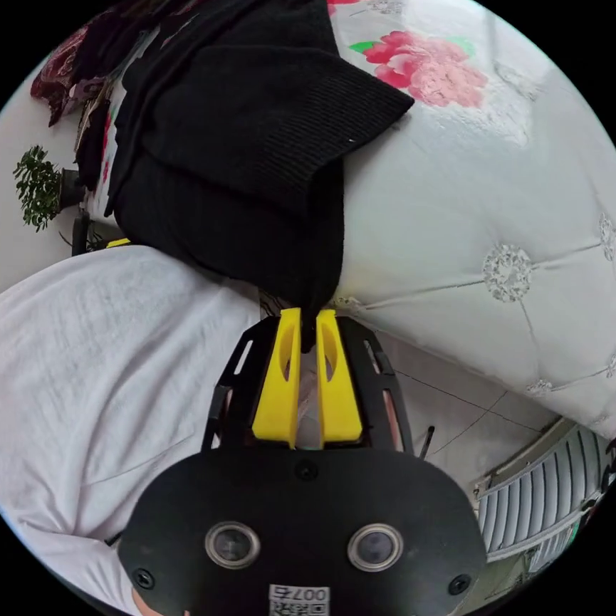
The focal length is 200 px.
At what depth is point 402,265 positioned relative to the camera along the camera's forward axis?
0.097 m

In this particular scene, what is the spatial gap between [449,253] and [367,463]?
0.312ft

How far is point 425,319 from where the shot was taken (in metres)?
0.102

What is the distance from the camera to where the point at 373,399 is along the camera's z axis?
0.221ft

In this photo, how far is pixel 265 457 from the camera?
4.4cm

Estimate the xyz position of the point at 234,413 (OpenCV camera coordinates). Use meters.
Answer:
(-0.026, 0.037, 0.062)

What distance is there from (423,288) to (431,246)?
0.073ft

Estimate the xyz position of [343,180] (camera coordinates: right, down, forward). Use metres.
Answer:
(0.019, -0.067, 0.093)

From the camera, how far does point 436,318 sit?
9.9cm

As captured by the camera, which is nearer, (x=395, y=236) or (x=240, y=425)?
(x=240, y=425)

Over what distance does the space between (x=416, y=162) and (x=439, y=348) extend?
4.14 inches

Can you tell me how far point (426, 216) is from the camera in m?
0.082

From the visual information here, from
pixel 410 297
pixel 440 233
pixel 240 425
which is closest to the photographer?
pixel 240 425

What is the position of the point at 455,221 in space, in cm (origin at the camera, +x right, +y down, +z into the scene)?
(7.0, -4.1, 7.5)

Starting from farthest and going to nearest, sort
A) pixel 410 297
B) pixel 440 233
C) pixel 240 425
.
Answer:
1. pixel 410 297
2. pixel 440 233
3. pixel 240 425

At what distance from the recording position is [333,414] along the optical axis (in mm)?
63

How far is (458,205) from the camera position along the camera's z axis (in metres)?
0.072

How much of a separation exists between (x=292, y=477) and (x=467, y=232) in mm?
118

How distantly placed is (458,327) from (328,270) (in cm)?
8.2

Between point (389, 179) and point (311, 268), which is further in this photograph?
point (311, 268)

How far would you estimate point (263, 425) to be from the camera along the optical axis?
0.059m

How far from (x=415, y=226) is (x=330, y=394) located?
8.6 cm
